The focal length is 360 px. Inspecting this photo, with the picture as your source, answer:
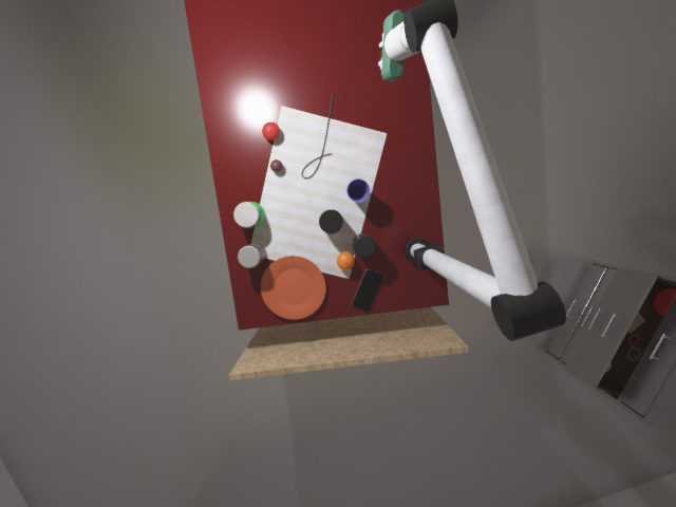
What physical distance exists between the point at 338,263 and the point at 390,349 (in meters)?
0.35

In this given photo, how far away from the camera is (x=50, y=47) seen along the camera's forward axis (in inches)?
81.47

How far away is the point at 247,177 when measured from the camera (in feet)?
4.10

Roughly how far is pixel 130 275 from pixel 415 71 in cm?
201.9

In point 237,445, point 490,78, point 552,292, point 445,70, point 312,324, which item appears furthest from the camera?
point 237,445

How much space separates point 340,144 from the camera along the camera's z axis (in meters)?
1.24

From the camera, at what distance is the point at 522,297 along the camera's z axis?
514 mm

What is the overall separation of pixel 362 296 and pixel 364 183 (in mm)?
407

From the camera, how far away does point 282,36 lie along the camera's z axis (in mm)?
1192

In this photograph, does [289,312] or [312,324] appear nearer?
[289,312]

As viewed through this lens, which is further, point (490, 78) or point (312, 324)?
point (490, 78)

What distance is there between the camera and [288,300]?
1.30m

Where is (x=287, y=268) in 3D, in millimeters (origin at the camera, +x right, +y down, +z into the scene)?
(-180, 55, 1286)

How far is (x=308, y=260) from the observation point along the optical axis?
1.27 metres

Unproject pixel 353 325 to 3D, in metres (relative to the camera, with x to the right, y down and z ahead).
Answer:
(0.065, 0.309, 1.526)

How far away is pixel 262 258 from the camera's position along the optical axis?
122.2cm

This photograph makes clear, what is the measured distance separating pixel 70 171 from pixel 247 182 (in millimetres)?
1604

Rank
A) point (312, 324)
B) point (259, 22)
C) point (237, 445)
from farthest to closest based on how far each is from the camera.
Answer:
point (237, 445), point (312, 324), point (259, 22)

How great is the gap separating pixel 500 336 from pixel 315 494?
1.64m

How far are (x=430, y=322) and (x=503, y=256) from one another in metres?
0.97

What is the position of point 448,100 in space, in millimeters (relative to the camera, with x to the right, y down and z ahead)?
(183, -253, 594)

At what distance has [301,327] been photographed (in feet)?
5.20
